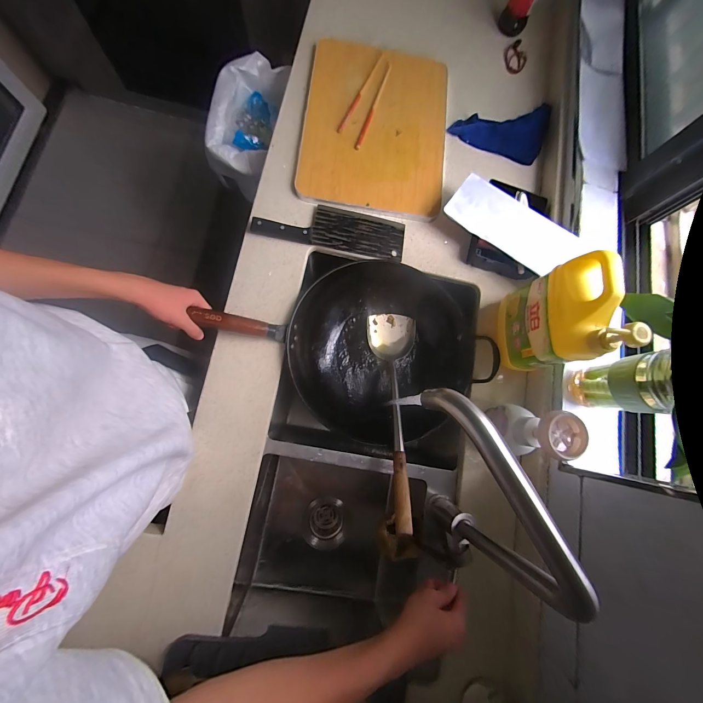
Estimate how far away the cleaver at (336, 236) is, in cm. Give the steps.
Edges: (252, 217), (403, 250)
Real size ≈ 30.4 cm
Size in pixels = √((403 - 252)² + (250 - 217)²) = 155 px
Focal length ≈ 310 px
Depth = focal length · real size / size in pixels = 310 · 30.4 / 155 = 60.8 cm
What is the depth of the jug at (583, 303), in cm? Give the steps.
Edges: (502, 364), (647, 326)
Real size ≈ 23.5 cm
Size in pixels = √((647 - 502)² + (364 - 326)²) = 150 px
Depth = focal length · real size / size in pixels = 310 · 23.5 / 150 = 48.6 cm
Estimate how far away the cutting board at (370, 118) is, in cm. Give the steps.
Edges: (389, 50), (364, 209)
Real size ≈ 34.2 cm
Size in pixels = √((389 - 364)² + (209 - 50)²) = 161 px
Depth = focal length · real size / size in pixels = 310 · 34.2 / 161 = 65.9 cm
